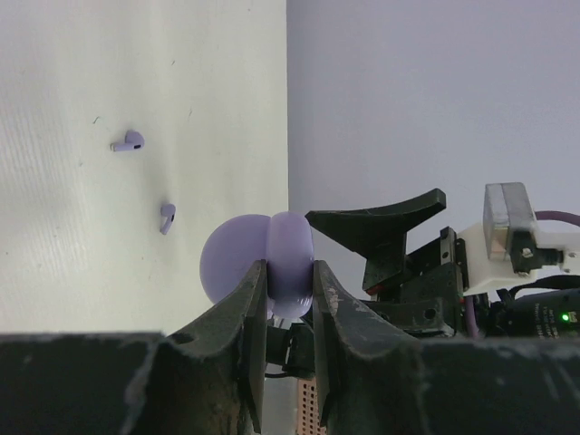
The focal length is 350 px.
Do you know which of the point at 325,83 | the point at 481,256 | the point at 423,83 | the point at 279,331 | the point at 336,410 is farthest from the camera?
the point at 325,83

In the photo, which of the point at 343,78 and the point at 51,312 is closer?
the point at 51,312

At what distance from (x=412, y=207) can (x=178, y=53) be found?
0.290 metres

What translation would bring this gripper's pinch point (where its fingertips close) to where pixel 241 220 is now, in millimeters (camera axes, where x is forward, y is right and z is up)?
(15, -23, 17)

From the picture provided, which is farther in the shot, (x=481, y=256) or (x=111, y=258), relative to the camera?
(x=111, y=258)

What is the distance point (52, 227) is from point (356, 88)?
64.1cm

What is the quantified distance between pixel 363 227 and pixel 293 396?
84.5 cm

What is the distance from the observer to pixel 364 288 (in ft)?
1.071

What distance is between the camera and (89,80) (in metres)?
0.273

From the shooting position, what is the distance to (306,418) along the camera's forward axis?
1.034m

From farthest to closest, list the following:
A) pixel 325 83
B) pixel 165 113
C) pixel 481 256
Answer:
pixel 325 83
pixel 165 113
pixel 481 256

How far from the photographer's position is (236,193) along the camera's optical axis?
54.6 cm

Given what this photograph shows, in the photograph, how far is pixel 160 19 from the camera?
345 mm

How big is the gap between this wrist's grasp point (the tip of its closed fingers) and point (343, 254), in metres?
0.736

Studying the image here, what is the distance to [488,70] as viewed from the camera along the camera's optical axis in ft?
2.186

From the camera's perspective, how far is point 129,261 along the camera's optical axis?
332 millimetres

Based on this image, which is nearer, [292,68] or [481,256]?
[481,256]

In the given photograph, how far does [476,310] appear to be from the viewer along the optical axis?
27.6 cm

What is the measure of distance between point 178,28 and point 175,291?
0.288 meters

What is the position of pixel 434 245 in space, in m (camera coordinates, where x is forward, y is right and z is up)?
(0.300, 0.118, -0.024)

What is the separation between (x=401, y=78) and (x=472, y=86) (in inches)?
5.40

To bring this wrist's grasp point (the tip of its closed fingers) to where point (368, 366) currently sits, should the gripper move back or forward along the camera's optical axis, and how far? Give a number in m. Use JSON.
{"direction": "back", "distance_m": 0.104}

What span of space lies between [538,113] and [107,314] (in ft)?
2.546

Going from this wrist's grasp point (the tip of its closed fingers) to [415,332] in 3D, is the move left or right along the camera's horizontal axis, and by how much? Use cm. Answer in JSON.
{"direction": "right", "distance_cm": 7.7}

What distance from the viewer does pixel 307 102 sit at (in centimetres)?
78.1

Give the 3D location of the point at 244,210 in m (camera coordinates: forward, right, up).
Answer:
(0.576, -0.083, 0.010)

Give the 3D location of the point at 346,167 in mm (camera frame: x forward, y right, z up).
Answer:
(801, 115, 112)
